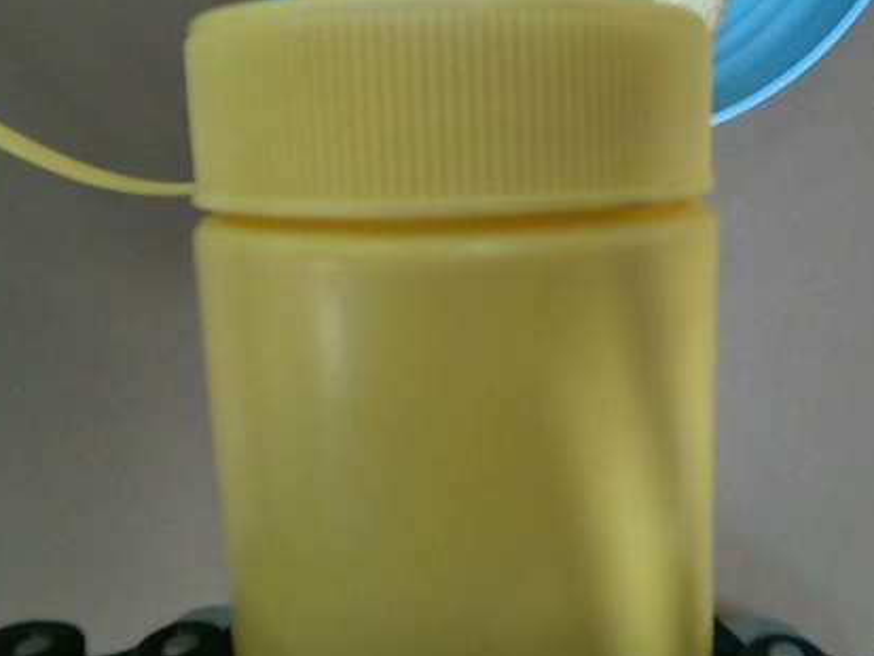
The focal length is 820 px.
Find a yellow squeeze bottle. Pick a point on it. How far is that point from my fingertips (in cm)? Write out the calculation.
Where the fingertips would meet: pixel (501, 564), depth ≈ 16.4 cm
Yellow squeeze bottle: pixel (453, 140), depth ≈ 6.9 cm
Ahead = object depth - fingertip depth = 6.9 - 16.4 = -9.5 cm
Right of the fingertips ≈ 0.2 cm
Down from the fingertips ≈ -7.0 cm
Straight-line distance = sqrt(ahead^2 + right^2 + down^2) = sqrt((-9.5)^2 + 0.2^2 + (-7.0)^2) = 11.8 cm
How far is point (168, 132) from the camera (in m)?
0.237
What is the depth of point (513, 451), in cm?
7.4
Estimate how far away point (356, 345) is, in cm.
7.1
